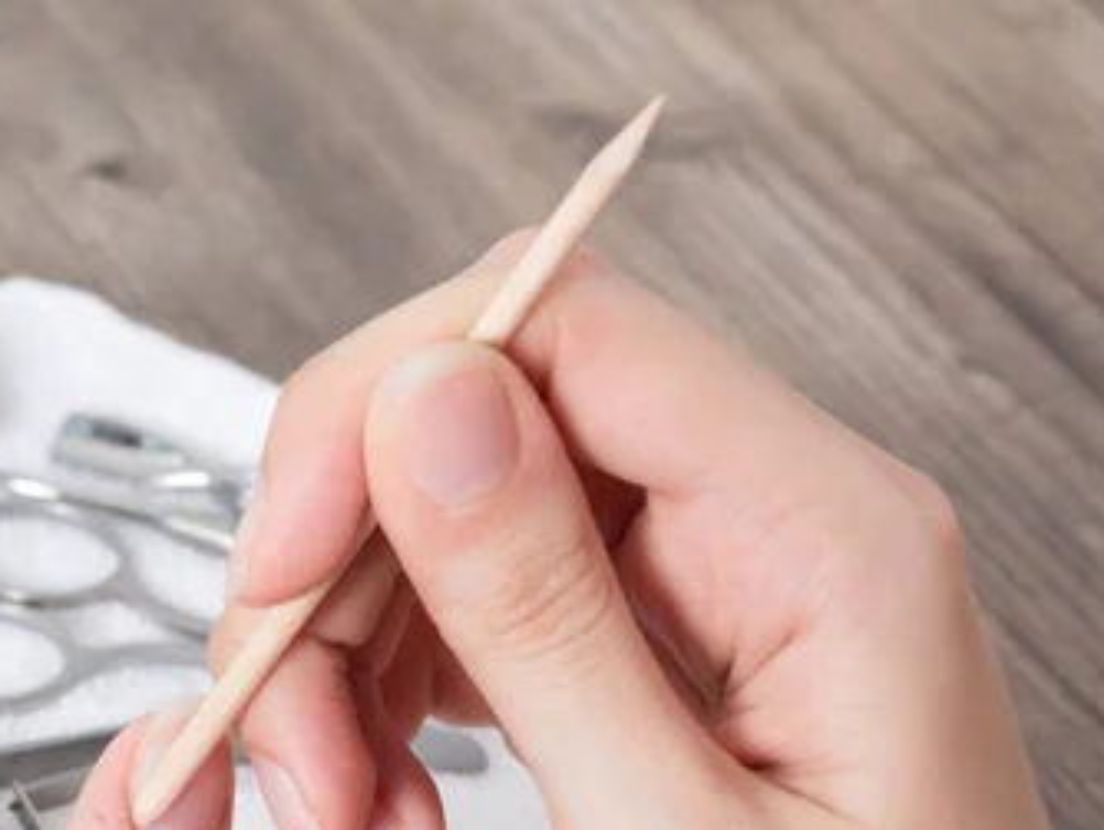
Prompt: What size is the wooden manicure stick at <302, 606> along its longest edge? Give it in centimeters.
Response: 9.9 cm.

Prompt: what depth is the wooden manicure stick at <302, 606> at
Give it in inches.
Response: 13.7 in.

